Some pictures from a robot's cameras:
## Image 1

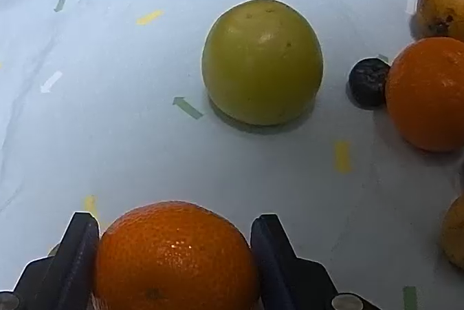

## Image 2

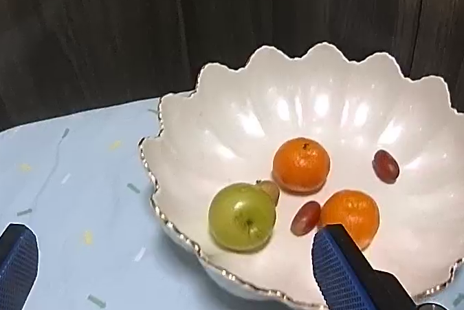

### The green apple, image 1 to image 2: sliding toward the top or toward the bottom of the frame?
toward the bottom

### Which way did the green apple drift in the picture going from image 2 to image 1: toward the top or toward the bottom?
toward the top

